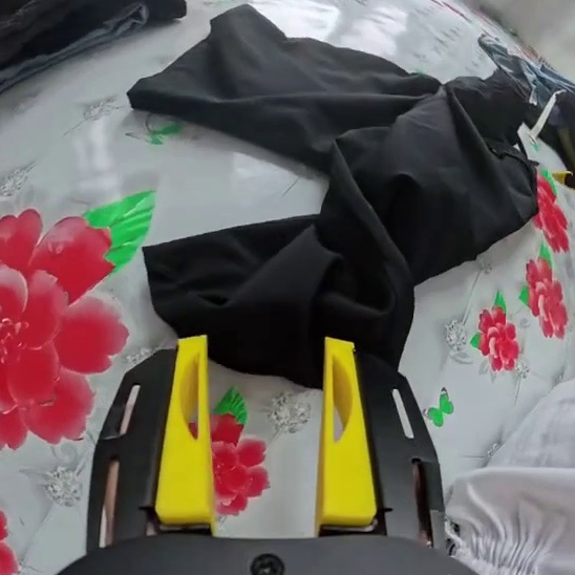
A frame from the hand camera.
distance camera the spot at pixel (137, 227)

~20.3 cm.

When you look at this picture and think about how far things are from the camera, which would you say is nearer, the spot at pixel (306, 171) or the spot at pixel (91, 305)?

The spot at pixel (91, 305).

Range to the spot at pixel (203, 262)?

~20.5 cm.

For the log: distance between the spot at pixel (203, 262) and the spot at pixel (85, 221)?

~10.0 cm.

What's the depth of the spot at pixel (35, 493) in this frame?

~12.4 cm.

